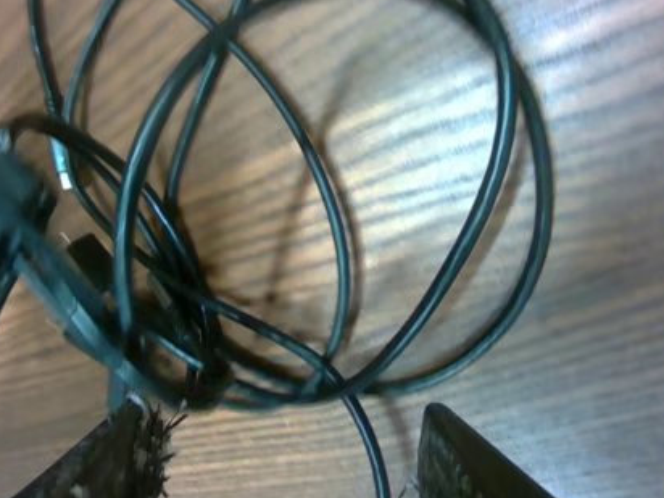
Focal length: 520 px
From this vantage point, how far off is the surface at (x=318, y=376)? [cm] Close to 19.3 cm.
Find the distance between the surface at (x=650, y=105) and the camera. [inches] Somewhere near 5.8 in.
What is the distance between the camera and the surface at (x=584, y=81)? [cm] It's roughly 15.3 cm from the lens.
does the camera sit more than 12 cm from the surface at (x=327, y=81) yep
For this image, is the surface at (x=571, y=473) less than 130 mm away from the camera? nope
